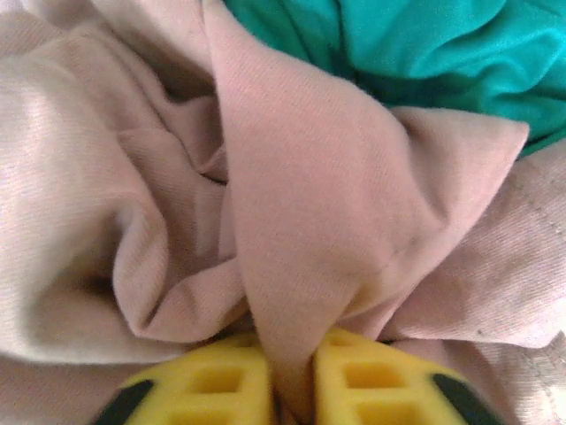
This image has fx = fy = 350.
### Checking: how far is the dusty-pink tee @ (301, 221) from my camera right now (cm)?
I'd estimate 7.3cm.

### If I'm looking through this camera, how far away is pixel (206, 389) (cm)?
Around 6.9cm.

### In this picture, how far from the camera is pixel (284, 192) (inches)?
Maybe 2.9in.

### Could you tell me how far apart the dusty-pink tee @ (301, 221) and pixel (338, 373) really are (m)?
It's about 0.030m.

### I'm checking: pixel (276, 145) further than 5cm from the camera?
Yes

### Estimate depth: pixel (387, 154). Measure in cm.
7.8cm.

